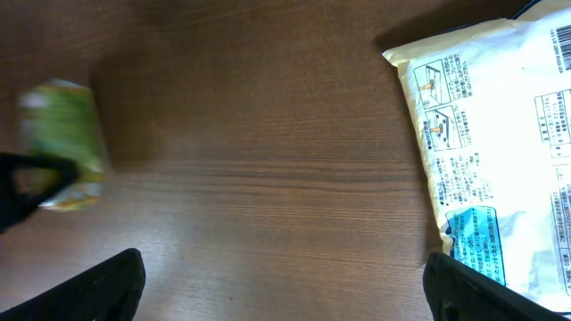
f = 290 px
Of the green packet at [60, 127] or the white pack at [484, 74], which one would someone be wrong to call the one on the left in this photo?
The white pack
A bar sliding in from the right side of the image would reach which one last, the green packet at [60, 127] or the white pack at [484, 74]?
The green packet
